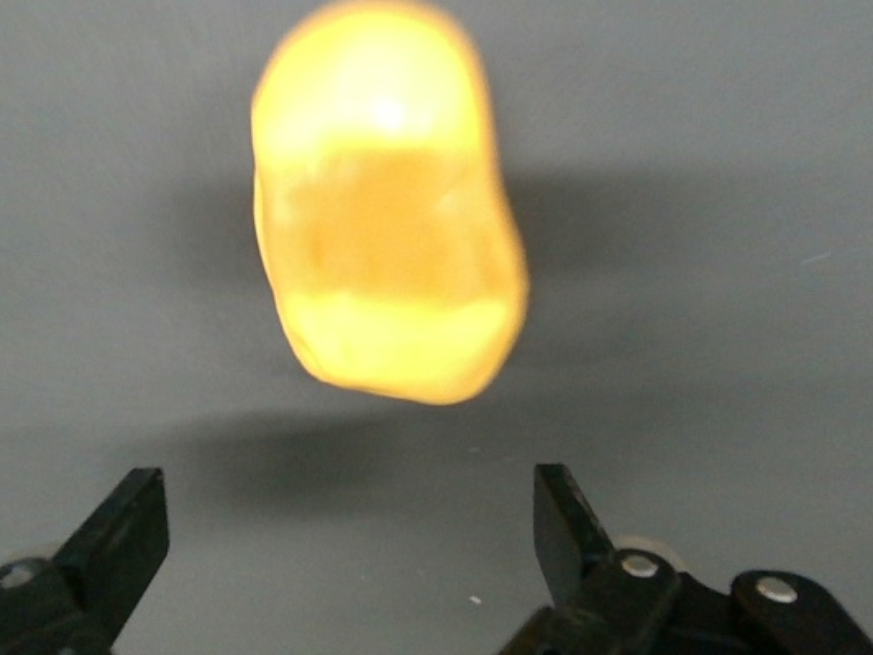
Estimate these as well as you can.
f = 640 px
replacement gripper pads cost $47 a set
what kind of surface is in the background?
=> a plain grey surface
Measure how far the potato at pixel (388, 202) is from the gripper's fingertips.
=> 8cm.
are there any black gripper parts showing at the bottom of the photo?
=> yes, there are black gripper parts at the bottom left and right.
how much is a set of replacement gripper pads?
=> a set costs $47.
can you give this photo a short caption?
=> glossy yellow lump near an open gripper
